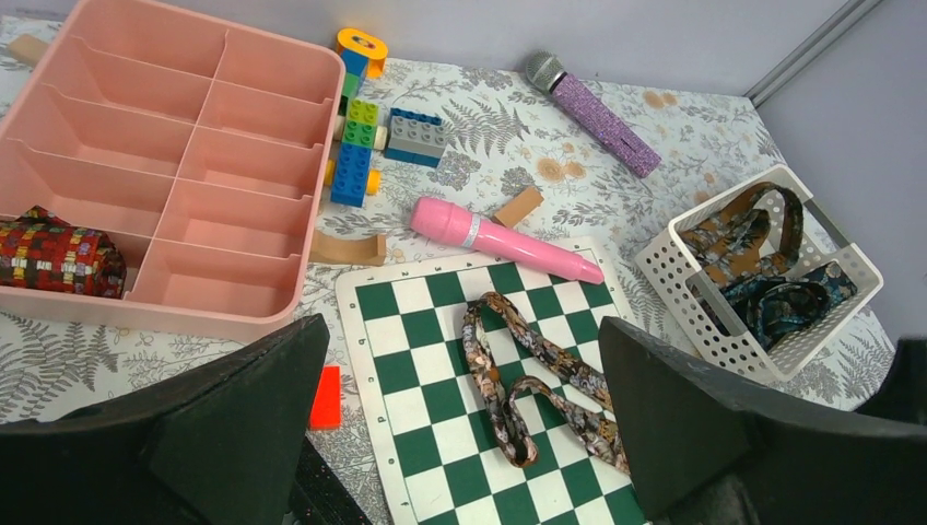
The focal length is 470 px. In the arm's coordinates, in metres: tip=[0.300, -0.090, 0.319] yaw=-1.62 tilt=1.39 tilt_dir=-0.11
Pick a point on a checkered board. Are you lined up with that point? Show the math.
Checkered board: pixel (452, 481)
Where the gripper would land, going straight down: (351, 453)
Error right in the picture ≈ 0.090 m
Error up in the picture ≈ -0.021 m
Picture right, in the arm's axes = (cos(yaw), sin(yaw)) = (cos(-1.62), sin(-1.62)) = (-0.049, -0.999)
Picture up, in the arm's axes = (-sin(yaw), cos(yaw)) = (0.999, -0.049)
Move = error right × picture right + error up × picture up = 0.090 × (-0.049, -0.999) + (-0.021) × (0.999, -0.049) = (-0.025, -0.089) m
New position = tip + move = (0.300, -0.090) + (-0.025, -0.089) = (0.275, -0.179) m
Length of the move = √((-0.025)² + (-0.089)²) = 0.092 m
Lined up (within 0.02 m)? 0.092 ≥ 0.02, so no
